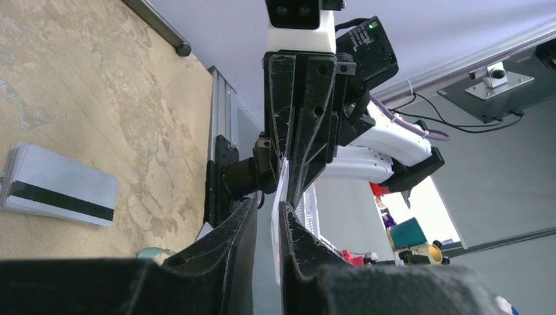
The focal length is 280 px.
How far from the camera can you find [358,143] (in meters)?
0.423

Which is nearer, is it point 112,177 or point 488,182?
point 112,177

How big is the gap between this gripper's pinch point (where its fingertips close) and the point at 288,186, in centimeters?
6.4

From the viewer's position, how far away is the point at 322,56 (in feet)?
0.740

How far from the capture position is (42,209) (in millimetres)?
226

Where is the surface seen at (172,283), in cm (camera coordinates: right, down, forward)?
(-1.5, 1.7, 3.9)

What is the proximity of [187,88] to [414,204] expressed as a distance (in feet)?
8.789

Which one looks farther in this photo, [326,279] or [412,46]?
[412,46]

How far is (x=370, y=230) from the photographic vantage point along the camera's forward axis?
260.6 centimetres

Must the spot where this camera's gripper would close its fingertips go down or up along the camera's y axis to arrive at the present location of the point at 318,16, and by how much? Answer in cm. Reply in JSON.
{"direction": "up", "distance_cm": 13.6}

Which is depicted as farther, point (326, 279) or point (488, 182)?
point (488, 182)

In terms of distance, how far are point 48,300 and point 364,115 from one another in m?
0.373

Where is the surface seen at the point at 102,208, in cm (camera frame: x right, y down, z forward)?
(-17.6, 4.7, 27.3)

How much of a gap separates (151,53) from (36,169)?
29.5 centimetres

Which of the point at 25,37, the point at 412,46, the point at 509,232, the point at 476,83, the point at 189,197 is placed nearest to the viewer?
the point at 25,37

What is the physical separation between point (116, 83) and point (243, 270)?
0.373 metres

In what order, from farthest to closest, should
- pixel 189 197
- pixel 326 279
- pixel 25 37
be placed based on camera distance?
pixel 189 197
pixel 25 37
pixel 326 279

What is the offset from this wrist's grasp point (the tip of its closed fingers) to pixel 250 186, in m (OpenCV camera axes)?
(-0.048, 0.021, 0.340)

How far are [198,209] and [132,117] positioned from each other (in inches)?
6.41

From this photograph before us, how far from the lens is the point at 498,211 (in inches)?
96.33

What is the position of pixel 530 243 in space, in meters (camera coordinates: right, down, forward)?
(2.034, 0.687, 2.287)

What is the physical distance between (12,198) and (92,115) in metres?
0.132

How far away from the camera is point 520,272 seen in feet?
7.358

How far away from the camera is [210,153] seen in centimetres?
52.5

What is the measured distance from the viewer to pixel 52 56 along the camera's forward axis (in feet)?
0.970

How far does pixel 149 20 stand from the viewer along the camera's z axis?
477 mm

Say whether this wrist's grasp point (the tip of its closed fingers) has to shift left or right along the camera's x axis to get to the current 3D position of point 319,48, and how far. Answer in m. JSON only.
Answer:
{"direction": "right", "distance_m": 0.039}
